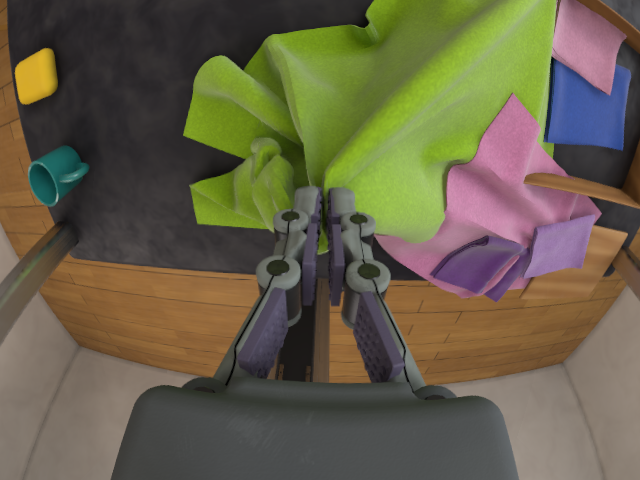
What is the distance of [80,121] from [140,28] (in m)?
0.16

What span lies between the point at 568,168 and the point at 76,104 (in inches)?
27.49

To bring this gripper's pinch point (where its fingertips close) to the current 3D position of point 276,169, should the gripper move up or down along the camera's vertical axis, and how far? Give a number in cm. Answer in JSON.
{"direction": "up", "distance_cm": 4.0}

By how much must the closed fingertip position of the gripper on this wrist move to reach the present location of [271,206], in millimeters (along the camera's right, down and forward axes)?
(-37, -16, 71)

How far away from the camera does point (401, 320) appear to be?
175.6 cm

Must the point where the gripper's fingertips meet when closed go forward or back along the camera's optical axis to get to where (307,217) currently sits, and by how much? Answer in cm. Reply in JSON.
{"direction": "back", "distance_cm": 1.8}

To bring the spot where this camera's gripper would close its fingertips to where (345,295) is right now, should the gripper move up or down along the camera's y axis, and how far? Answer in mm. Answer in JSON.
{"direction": "down", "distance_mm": 27}

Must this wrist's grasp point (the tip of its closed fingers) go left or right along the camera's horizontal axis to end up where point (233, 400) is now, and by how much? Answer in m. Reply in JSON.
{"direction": "left", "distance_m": 0.018}

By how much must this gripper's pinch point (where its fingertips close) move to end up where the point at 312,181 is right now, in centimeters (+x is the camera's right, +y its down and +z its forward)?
(-0.6, -2.7, 3.1)

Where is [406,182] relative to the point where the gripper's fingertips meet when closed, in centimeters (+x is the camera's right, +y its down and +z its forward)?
(6.3, -3.5, 7.1)

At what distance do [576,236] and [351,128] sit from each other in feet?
1.46

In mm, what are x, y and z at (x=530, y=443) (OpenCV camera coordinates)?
(1934, 1869, 1716)

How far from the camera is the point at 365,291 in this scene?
3.57 inches

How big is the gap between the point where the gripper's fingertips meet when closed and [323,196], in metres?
0.01

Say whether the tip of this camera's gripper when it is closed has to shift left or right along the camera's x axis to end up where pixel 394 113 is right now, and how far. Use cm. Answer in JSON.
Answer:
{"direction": "right", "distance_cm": 3.7}

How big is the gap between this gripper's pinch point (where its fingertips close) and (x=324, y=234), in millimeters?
13

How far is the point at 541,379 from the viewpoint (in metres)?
2.25

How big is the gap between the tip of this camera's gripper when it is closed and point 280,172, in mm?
72

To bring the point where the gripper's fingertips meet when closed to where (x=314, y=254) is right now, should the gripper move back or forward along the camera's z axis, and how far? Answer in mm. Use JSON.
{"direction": "back", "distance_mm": 31}

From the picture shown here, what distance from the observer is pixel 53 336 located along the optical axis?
1984 mm
